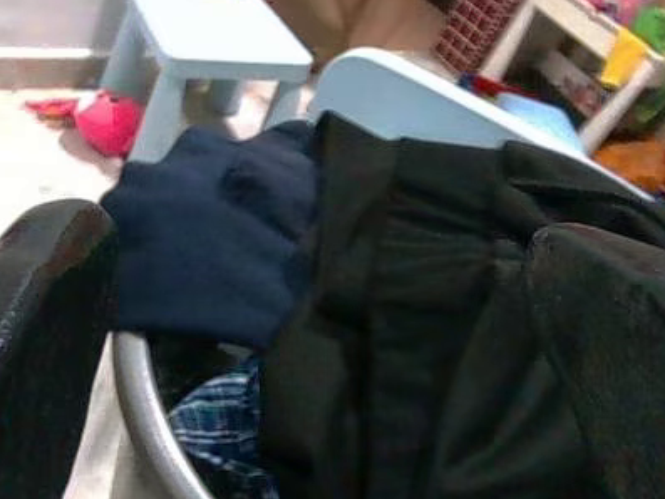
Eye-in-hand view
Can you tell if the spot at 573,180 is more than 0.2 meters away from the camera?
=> yes
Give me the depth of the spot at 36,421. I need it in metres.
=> 0.07 meters
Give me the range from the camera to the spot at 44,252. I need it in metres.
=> 0.08 meters
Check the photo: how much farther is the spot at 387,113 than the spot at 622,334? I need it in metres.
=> 0.45 meters
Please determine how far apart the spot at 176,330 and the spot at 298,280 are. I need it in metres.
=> 0.06 meters
